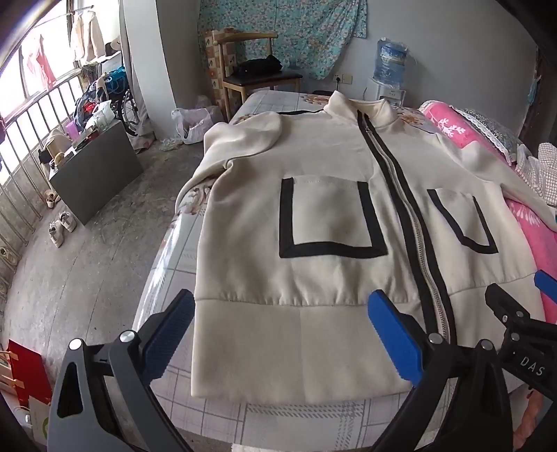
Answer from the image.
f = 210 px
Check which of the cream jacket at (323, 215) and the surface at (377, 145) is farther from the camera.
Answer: the surface at (377, 145)
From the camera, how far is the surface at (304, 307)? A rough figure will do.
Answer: about 16 cm
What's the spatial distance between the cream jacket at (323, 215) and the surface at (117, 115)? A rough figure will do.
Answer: about 195 cm
